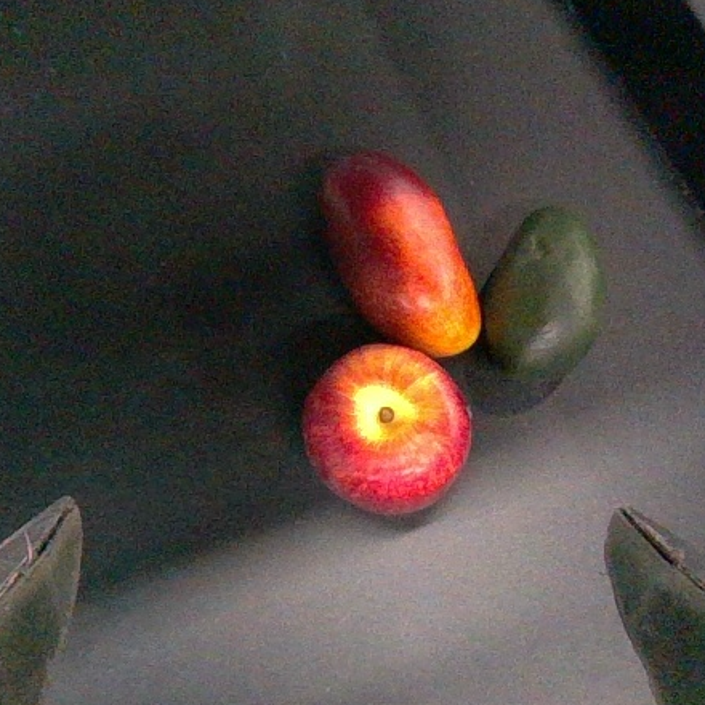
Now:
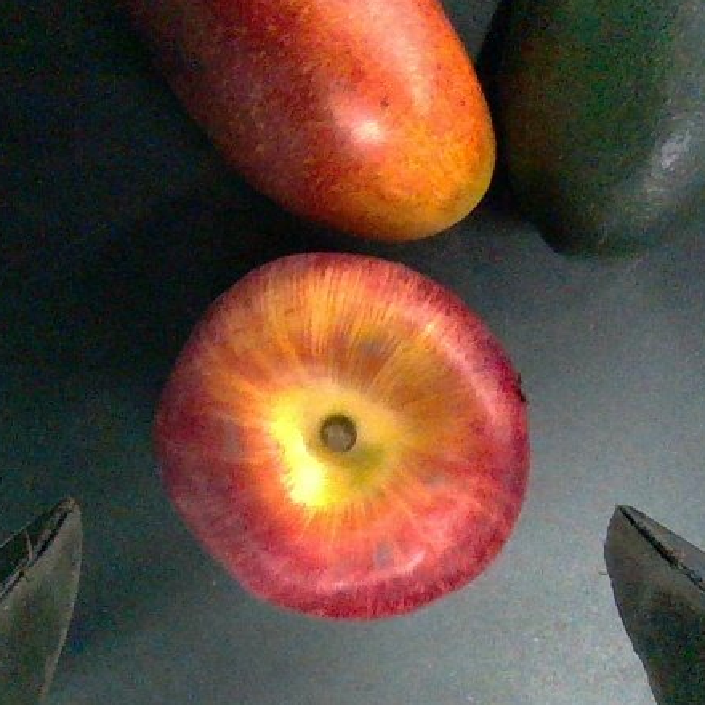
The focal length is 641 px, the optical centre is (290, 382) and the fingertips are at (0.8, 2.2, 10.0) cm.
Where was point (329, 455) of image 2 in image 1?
[381, 422]
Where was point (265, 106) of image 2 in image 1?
[380, 283]
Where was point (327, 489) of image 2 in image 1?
[377, 434]
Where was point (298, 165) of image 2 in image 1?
[389, 309]
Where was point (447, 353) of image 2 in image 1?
[436, 385]
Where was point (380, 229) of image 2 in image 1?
[420, 345]
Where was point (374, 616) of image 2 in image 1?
[388, 491]
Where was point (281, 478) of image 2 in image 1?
[358, 424]
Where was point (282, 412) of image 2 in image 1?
[365, 397]
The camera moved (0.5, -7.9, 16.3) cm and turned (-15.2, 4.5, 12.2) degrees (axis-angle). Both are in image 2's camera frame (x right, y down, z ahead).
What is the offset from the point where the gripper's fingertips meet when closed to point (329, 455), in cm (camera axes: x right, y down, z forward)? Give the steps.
Match in image 1: (381, 422)
Lens distortion: small
Without the rotation = (381, 422) rotated by (15.2, -4.5, -12.2) degrees = (320, 236)
Shift in y = 236 - 455 = -219 px
Pixels from centre = 236 - 382 = -146 px
Depth = (focal length · move down - pixels from centre · move ahead) / shift = (641 · (-7.9) - (-146) · 16.3) / (-219) = (-5063.9 - (-2379.8)) / (-219) = -2684.1 / (-219) = 12.3 cm
Right of the camera = (x - centre x) · depth / focal length = (329 - 290) · 12.3 / 641 = 0.7 cm
Down from the camera = (y - centre y) · depth / focal length = (455 - 382) · 12.3 / 641 = 1.4 cm
Offset = (right, down, depth) - fingertips = (0.7, 1.4, 12.3) - (0.8, 2.2, 10.0) = (-0.1, -0.8, 2.3) cm
Between the fingers? no
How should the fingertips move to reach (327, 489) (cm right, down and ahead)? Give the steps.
Match in image 1: (377, 434)
Lens distortion: small
Without the rotation = (377, 434) rotated by (15.2, -4.5, -12.2) degrees = (318, 249)
Shift in y = 249 - 489 = -240 px
Pixels from centre = 249 - 382 = -133 px
Depth = (focal length · move down - pixels from centre · move ahead) / shift = (641 · (-7.9) - (-133) · 16.3) / (-240) = (-5063.9 - (-2167.9)) / (-240) = -2896 / (-240) = 12.1 cm
Right of the camera = (x - centre x) · depth / focal length = (327 - 290) · 12.1 / 641 = 0.7 cm
Down from the camera = (y - centre y) · depth / focal length = (489 - 382) · 12.1 / 641 = 2.0 cm
Offset = (right, down, depth) - fingertips = (0.7, 2.0, 12.1) - (0.8, 2.2, 10.0) = (-0.1, -0.2, 2.1) cm
Between the fingers? no
